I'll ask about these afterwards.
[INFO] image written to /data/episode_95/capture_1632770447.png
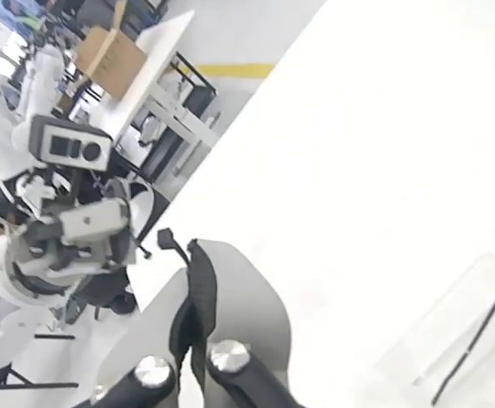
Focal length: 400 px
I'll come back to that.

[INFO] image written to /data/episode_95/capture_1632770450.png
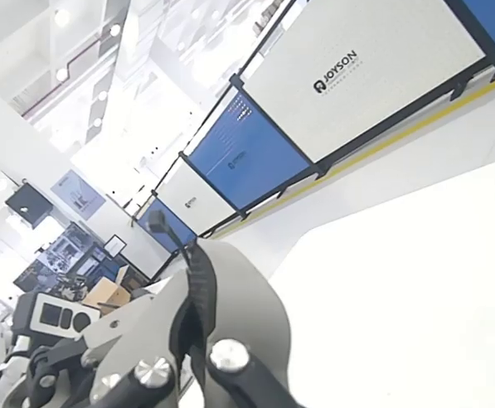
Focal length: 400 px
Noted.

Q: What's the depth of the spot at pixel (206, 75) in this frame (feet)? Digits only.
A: 24
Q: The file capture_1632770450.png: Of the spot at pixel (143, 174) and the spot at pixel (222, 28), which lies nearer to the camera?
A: spot at pixel (143, 174)
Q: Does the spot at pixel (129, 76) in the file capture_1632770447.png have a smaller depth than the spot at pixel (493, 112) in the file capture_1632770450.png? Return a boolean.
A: true
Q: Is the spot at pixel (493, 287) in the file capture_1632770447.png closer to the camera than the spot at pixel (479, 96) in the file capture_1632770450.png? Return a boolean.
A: true
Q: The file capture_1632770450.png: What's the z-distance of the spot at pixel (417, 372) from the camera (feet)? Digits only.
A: 1
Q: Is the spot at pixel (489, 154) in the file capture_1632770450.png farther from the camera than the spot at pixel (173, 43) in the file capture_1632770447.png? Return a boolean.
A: true
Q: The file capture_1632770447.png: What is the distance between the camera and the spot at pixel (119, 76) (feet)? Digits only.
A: 5
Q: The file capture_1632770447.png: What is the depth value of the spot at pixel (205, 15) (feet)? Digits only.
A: 12
